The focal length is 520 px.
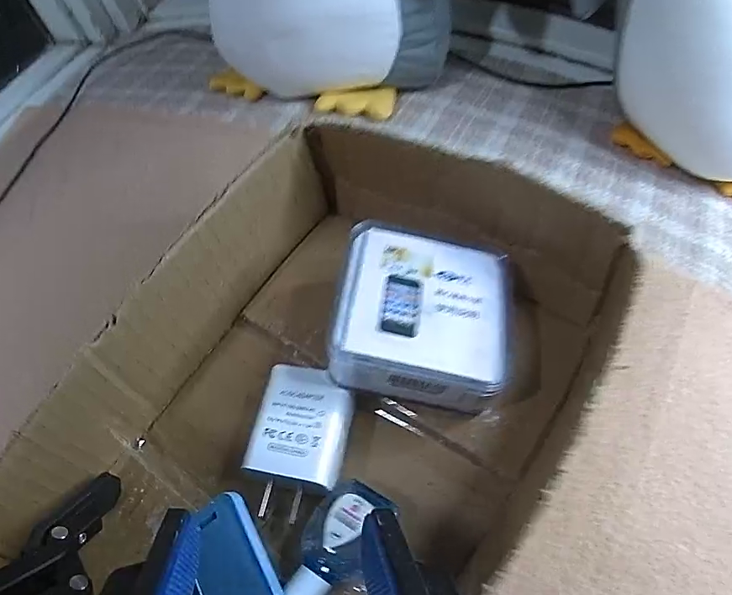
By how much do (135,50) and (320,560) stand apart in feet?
1.809

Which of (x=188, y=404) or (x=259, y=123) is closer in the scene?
(x=188, y=404)

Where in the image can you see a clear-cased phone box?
[421, 318]

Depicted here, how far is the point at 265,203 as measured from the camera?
245 millimetres

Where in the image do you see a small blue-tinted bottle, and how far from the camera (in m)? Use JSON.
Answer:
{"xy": [342, 520], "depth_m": 0.177}

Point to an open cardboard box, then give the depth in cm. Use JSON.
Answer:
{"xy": [140, 345], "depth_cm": 21.1}

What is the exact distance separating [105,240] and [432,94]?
24.7cm

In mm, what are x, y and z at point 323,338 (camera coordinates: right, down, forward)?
(-20, 19, 240)

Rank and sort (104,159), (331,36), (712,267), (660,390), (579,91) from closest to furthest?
(660,390), (712,267), (331,36), (579,91), (104,159)

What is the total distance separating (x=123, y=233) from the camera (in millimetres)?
316

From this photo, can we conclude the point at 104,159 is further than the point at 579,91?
Yes

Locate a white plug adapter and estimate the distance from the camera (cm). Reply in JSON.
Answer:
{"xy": [296, 428], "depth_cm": 19.6}

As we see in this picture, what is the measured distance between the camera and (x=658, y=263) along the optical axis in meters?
0.248

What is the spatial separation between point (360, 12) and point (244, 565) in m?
0.312

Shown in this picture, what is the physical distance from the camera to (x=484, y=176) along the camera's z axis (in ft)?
0.695

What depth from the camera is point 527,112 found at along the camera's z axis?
33.1 centimetres

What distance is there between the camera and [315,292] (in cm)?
25.5

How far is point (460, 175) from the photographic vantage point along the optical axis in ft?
0.717

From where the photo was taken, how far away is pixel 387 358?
18.6cm

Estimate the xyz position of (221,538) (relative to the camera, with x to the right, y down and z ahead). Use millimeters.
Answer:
(-54, 92, 178)

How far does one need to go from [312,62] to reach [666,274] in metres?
0.251
